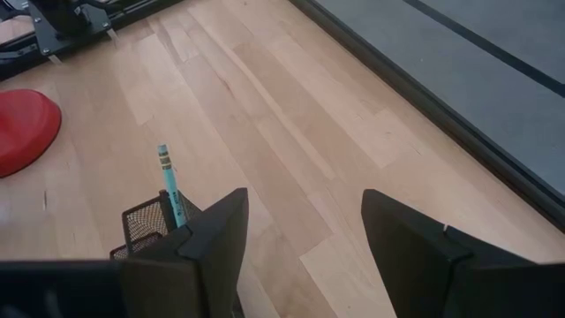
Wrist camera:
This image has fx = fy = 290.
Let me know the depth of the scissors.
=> scissors not visible
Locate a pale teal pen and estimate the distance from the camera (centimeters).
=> (166,180), 24.2 centimeters
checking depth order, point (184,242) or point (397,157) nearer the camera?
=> point (184,242)
